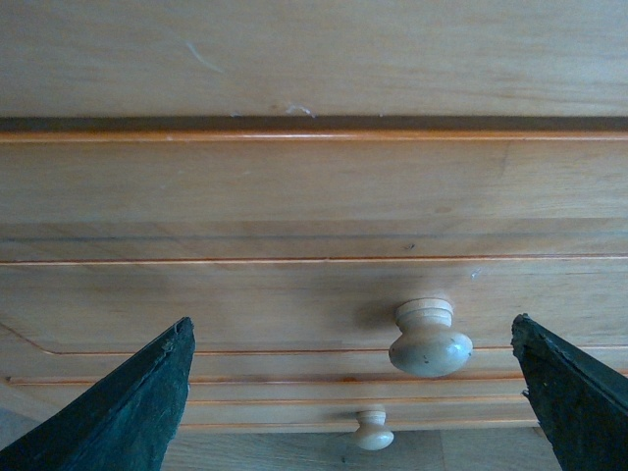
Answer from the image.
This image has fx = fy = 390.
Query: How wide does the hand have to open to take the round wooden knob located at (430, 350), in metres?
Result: 0.020 m.
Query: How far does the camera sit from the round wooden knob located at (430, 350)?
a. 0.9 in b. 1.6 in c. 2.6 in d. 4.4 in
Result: d
